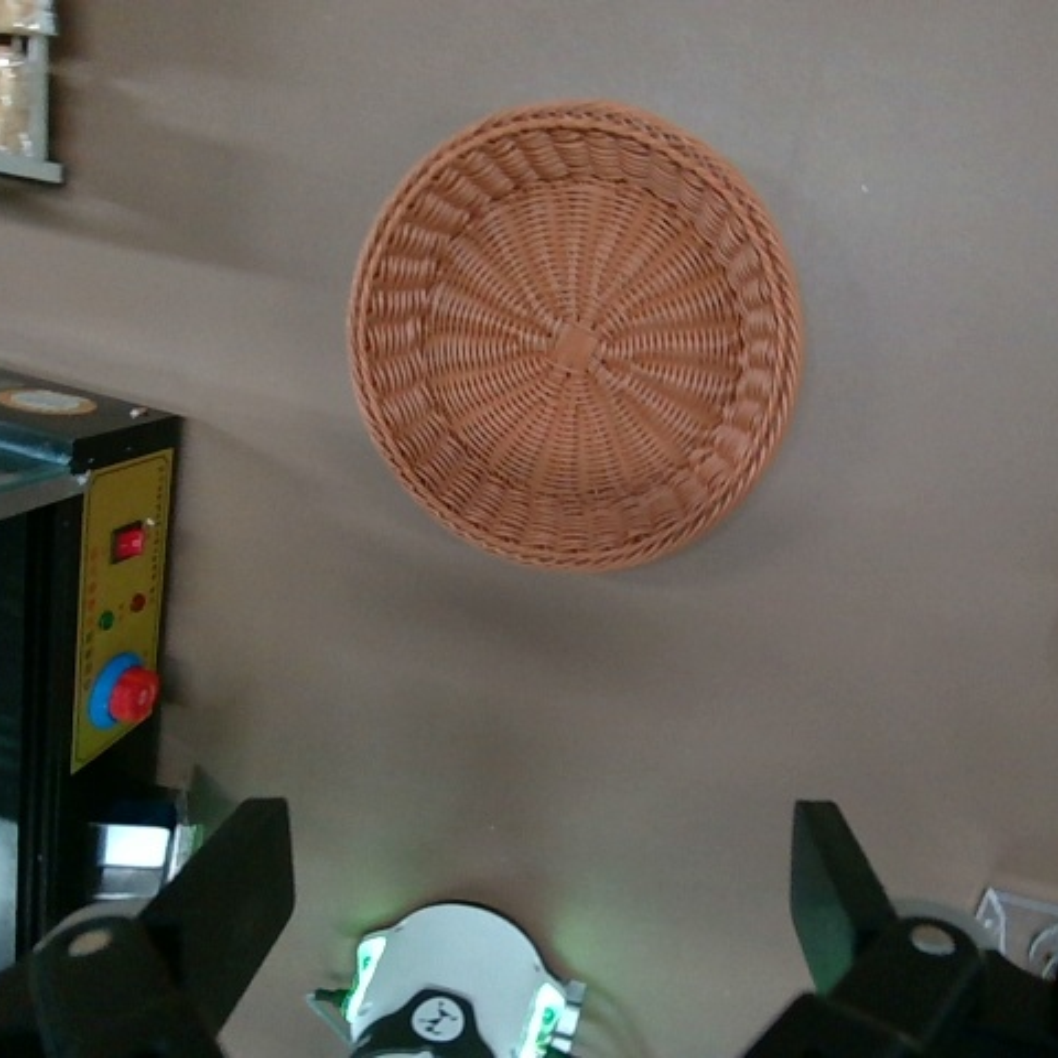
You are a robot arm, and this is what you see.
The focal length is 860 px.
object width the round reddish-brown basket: 288 mm
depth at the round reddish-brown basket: 579 mm
